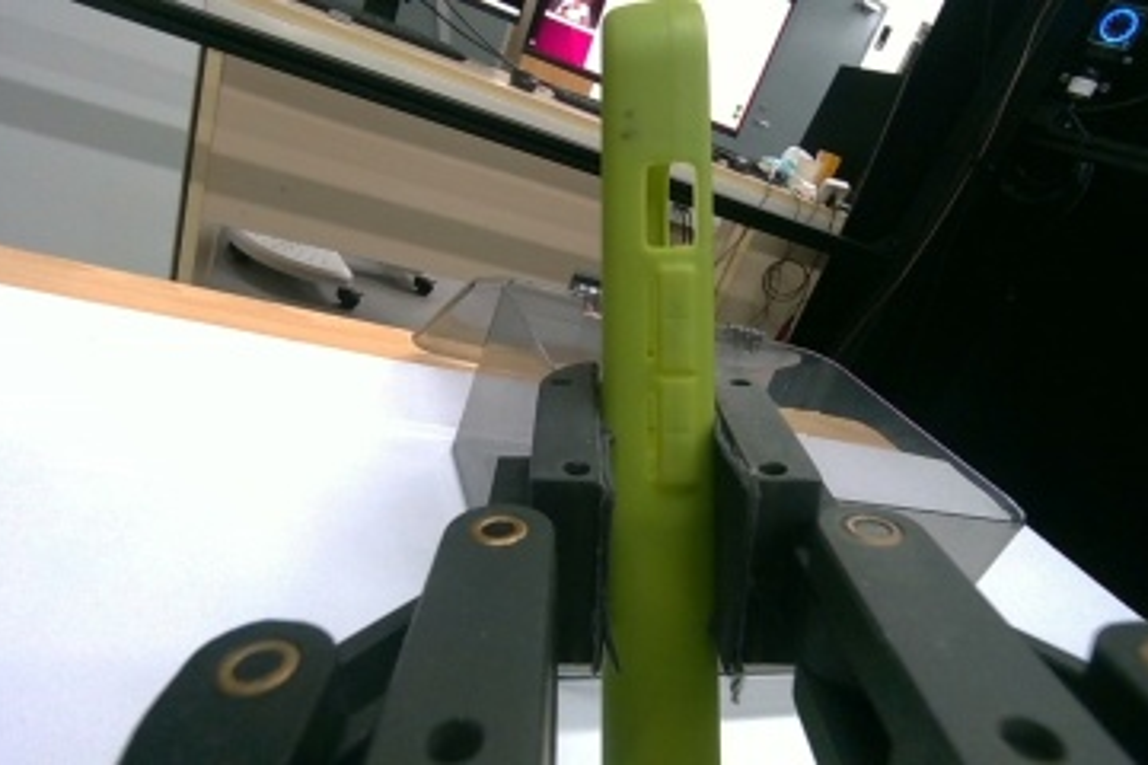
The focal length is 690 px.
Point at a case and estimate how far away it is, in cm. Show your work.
Position in the image: (658, 384)
Edge pixels: (604, 383), (712, 382)
Span in the image = sqrt((712 - 604)^2 + (383 - 382)^2) = 108 px
True span: about 1.4 cm
Depth = focal length * true span / span in the image = 690 * 1.4 / 108 = 8.9 cm
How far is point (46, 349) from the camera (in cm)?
32.8
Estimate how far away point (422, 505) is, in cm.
32.8
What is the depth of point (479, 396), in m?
0.345
